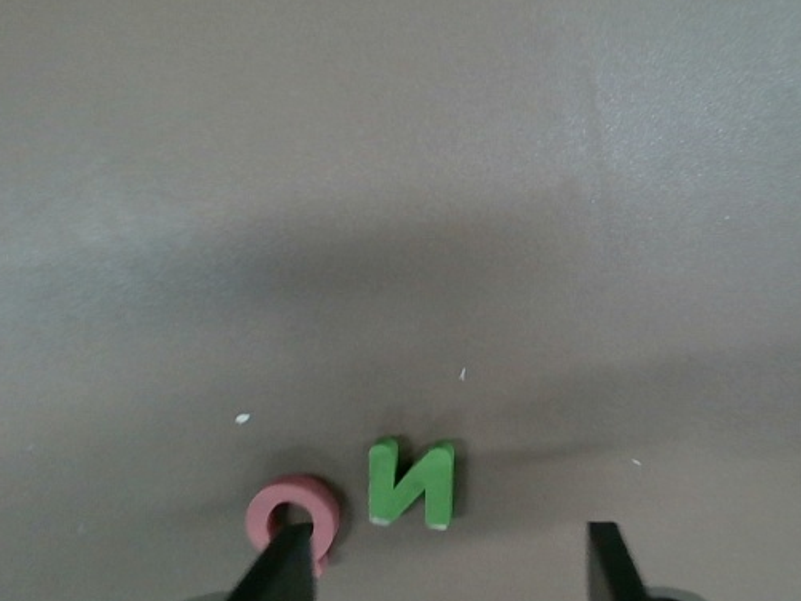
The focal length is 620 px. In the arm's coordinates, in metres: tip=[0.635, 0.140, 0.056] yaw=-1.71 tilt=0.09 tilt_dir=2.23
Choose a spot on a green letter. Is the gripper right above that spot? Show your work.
Green letter: pixel (430, 477)
Where the gripper would land: (469, 455)
Offset right in the image: about -0.013 m
Offset up in the image: about -0.006 m
Image right, in the arm's axes = (cos(yaw), sin(yaw)) = (cos(-1.71), sin(-1.71)) = (-0.139, -0.990)
Image up, in the arm's axes = (-sin(yaw), cos(yaw)) = (0.990, -0.139)
Move = offset right * image right + offset up * image up = -0.013 * (-0.139, -0.990) + (-0.006) * (0.990, -0.139) = (-0.004, 0.014) m
Target = tip + move = (0.635, 0.140) + (-0.004, 0.014) = (0.631, 0.154) m
Distance to move = sqrt((-0.004)^2 + 0.014^2) = 0.015 m
Lined up (within 0.02 m)? 0.015 < 0.02, so yes
